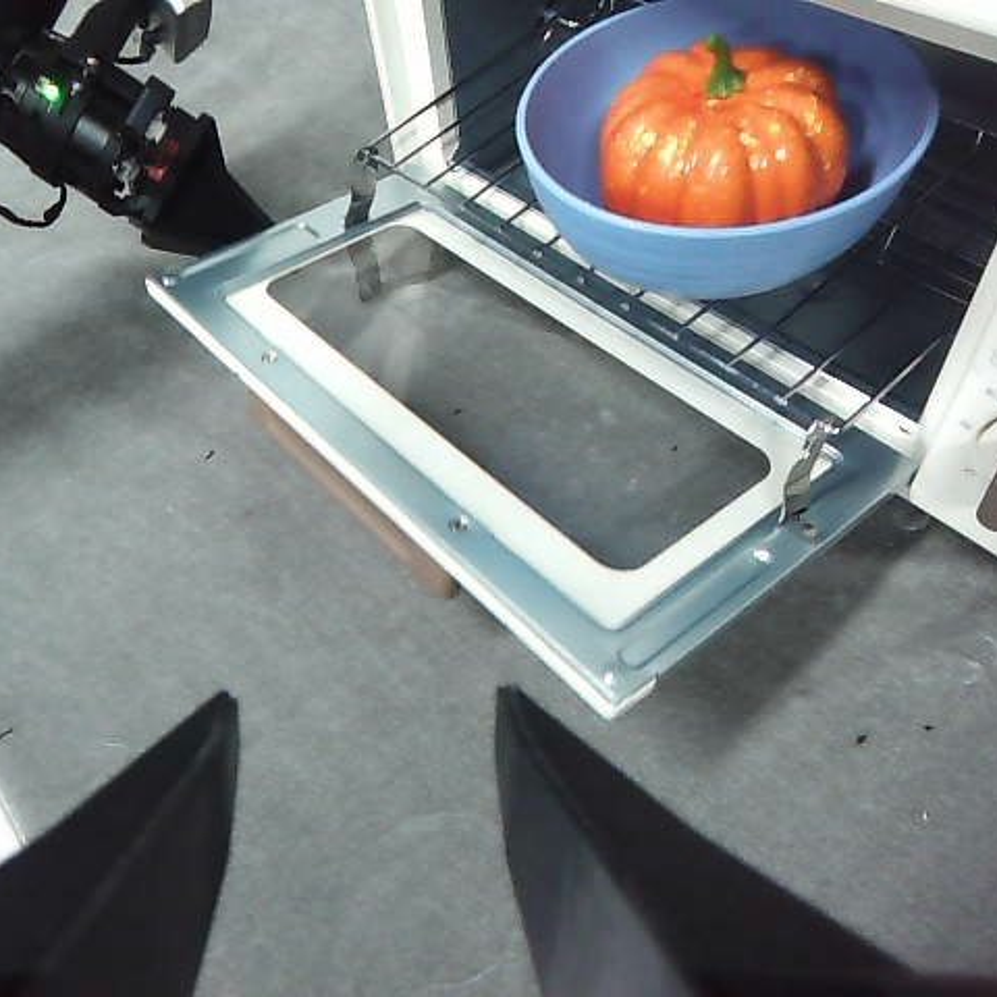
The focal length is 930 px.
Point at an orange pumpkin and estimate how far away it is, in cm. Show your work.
Location: (725, 136)
Opposite edges: (603, 130), (846, 130)
Size in the image = 846 - 603 = 243 px
Actual size ≈ 8.0 cm
Depth = focal length · actual size / size in the image = 930 · 8.0 / 243 = 30.6 cm
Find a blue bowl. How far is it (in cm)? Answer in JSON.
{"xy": [887, 94], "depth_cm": 30.8}
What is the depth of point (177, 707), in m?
0.381
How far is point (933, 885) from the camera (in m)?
0.296
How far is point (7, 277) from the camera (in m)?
0.567
